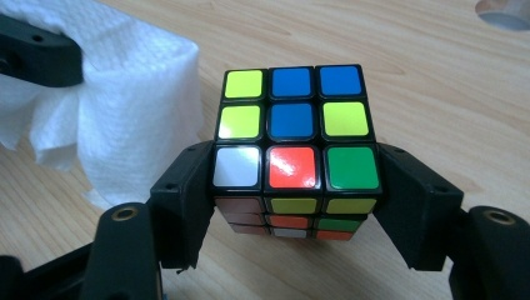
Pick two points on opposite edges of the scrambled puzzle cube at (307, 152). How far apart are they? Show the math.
Actual span ≈ 4.7 cm
Edges: (214, 152), (375, 152)
Apparent span = 375 − 214 = 161 px
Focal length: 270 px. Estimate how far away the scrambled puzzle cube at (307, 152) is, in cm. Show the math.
Depth = focal length × actual span ÷ apparent span = 270 × 4.7 ÷ 161 = 7.9 cm
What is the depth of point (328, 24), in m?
0.234
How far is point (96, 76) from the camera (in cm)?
10.2
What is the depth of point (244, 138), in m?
0.083
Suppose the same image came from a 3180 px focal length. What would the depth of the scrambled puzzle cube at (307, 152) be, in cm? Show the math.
Depth = focal length × actual span ÷ apparent span = 3180 × 4.7 ÷ 161 = 92.8 cm
